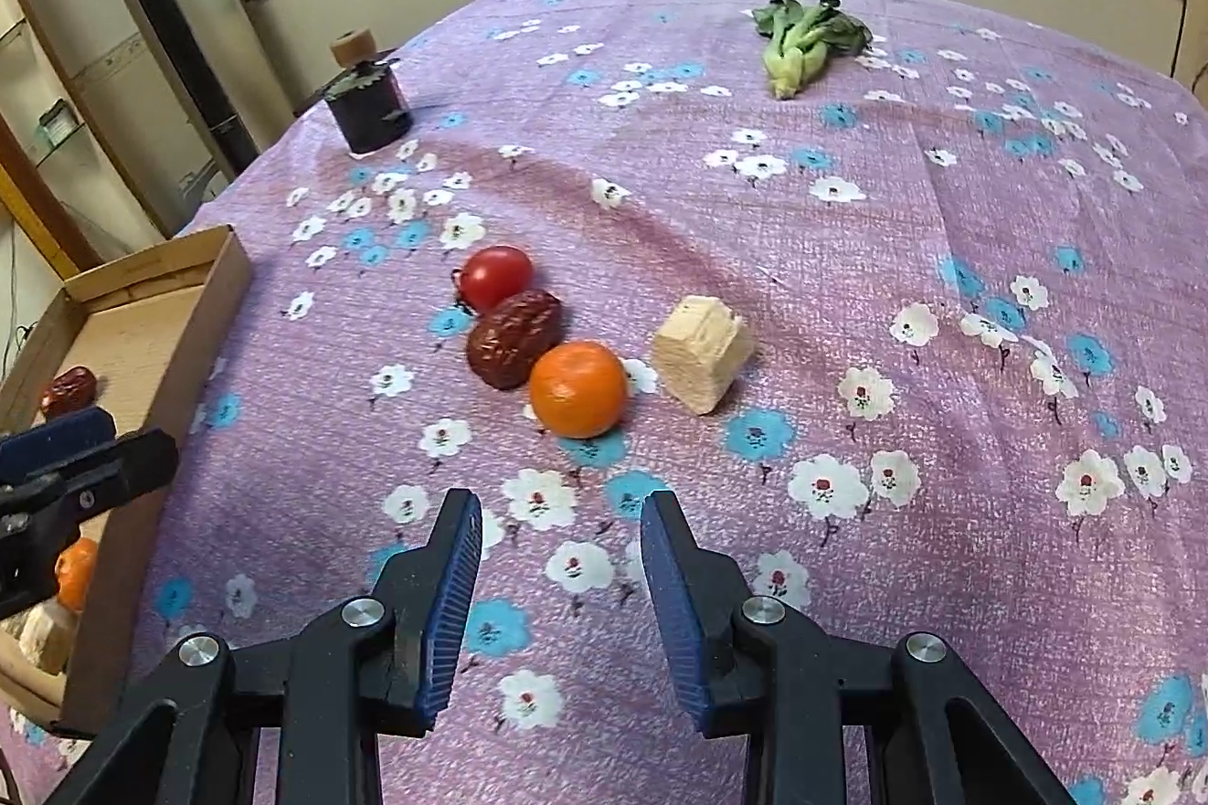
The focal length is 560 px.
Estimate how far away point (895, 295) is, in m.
0.195
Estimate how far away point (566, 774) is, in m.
0.128
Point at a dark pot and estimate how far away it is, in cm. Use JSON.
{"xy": [365, 100], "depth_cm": 36.9}
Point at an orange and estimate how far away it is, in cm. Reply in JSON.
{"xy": [578, 380], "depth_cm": 18.5}
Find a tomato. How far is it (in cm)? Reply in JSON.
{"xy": [492, 273], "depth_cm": 23.2}
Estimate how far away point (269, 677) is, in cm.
6.5
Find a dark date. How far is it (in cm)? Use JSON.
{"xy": [518, 331], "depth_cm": 21.2}
